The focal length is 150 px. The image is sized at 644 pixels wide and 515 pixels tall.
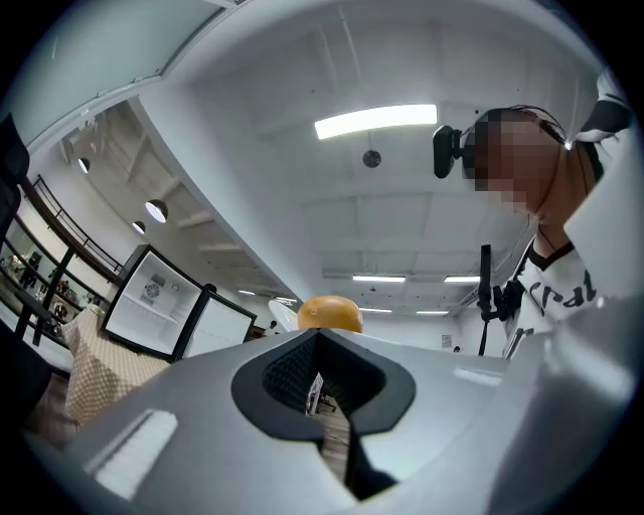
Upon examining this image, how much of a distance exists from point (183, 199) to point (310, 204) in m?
3.814

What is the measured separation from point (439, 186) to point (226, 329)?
11.248ft

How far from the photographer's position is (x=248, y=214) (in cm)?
202.0

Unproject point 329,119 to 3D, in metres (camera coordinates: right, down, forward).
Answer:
(0.096, -1.305, 1.158)

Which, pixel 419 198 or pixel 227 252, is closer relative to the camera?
pixel 419 198

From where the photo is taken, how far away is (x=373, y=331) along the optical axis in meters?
5.777

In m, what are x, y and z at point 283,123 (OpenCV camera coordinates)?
(-0.553, -2.026, 1.849)

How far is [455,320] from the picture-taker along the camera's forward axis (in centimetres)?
503.7

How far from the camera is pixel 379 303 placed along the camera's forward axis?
5.968 m

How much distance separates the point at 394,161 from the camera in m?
2.061

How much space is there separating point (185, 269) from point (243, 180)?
4811 millimetres

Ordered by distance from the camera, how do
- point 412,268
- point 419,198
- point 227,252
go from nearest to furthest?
point 419,198 → point 412,268 → point 227,252

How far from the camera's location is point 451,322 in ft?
16.566

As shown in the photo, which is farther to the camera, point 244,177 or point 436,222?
point 436,222

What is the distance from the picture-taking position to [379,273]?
4502 millimetres

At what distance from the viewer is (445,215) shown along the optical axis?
2528mm

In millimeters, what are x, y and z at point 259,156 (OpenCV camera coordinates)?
(-974, -1605, 2102)

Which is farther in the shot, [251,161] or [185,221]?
[185,221]

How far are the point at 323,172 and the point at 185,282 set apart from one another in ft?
8.429

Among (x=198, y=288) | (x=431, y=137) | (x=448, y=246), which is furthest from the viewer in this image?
(x=448, y=246)

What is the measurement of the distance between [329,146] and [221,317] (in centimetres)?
258.7

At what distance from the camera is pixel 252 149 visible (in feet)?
6.364

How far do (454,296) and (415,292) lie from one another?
1711 mm
